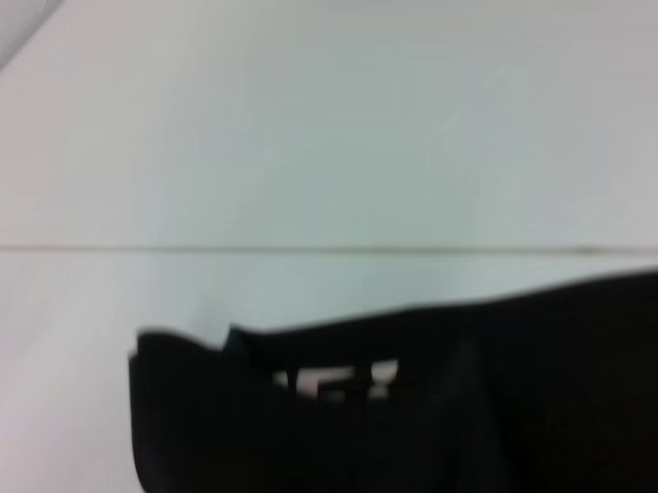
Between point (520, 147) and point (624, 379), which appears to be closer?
point (624, 379)

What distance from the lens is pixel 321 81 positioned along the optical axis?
50.3 cm

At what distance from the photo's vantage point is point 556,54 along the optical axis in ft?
1.357

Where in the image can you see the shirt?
(433, 411)

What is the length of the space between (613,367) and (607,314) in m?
0.026

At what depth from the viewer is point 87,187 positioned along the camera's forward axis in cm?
53.6

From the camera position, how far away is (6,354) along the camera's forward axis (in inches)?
17.01

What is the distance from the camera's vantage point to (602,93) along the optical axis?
0.375 metres

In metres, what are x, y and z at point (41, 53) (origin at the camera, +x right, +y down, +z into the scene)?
(-0.373, -0.247, 0.799)

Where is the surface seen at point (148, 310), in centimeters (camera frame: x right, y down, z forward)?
(-12.0, 4.0, 40.3)

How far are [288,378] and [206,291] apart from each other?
96 millimetres

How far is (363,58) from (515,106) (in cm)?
15.2

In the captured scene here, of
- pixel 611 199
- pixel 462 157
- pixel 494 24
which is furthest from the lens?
pixel 494 24

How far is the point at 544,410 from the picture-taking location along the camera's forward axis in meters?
0.271

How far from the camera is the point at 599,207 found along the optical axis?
0.324 metres

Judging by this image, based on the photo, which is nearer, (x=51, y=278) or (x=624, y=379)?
(x=624, y=379)

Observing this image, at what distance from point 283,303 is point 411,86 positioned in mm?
194

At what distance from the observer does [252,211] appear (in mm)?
431
